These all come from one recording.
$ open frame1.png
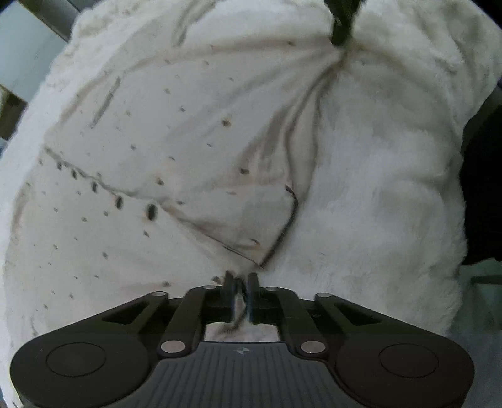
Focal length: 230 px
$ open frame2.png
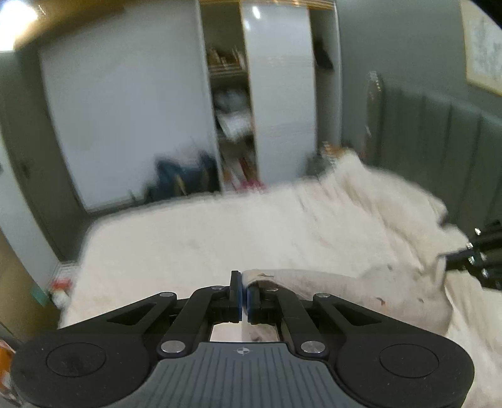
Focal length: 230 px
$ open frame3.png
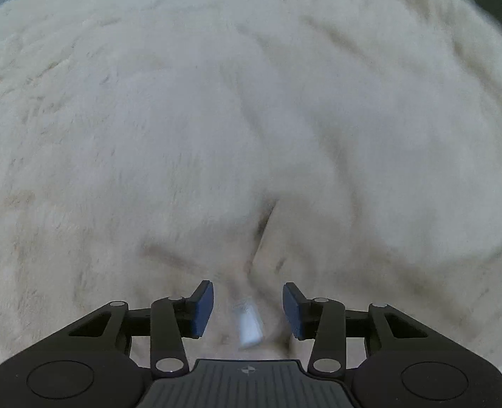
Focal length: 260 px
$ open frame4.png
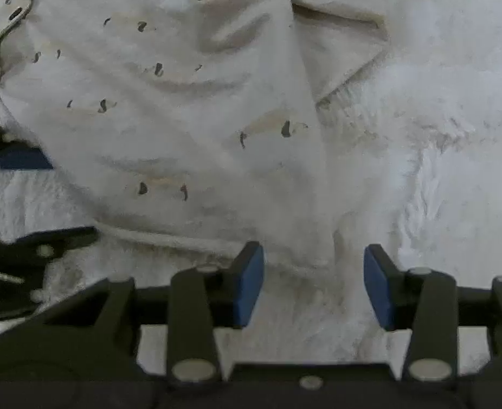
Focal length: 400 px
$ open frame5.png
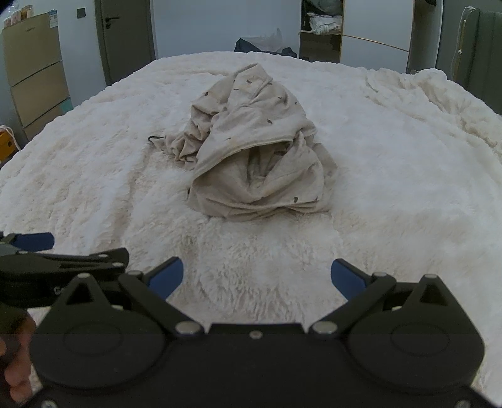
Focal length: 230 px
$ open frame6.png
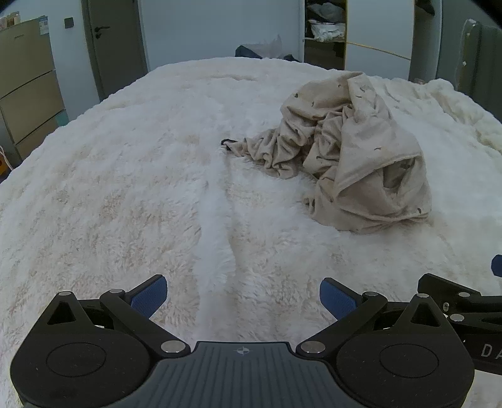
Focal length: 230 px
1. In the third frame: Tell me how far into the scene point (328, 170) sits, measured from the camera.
About 22.9 centimeters.
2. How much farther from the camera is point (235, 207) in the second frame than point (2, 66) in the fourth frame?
91.2 centimeters.
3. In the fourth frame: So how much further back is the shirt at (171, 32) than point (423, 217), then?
About 4.7 centimeters.
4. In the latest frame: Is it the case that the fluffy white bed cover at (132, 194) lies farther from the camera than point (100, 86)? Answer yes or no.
No.
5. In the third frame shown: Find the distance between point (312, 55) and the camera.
About 28.4 centimeters.
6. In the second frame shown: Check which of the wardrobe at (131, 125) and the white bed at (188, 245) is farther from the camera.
The wardrobe.
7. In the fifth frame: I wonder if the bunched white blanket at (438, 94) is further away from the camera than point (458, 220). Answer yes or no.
Yes.
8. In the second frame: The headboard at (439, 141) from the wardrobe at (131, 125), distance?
About 241.5 centimeters.
